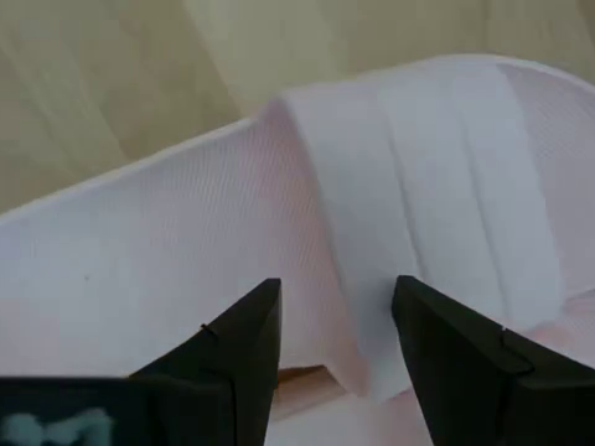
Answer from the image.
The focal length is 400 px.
sensor-to-spot at pixel (581,285) distance:
160 mm
measured distance the spot at pixel (527,63) to the spot at pixel (154,250):
157 mm
the spot at pixel (581,169) to the spot at pixel (403,221) dist:
89 mm
the spot at pixel (527,63) camera depth:
146 mm
the spot at pixel (195,37) camera depth:
157 mm
the spot at pixel (465,423) or the spot at pixel (403,221) farther away:
the spot at pixel (403,221)
distance camera to the spot at pixel (581,169):
154 mm
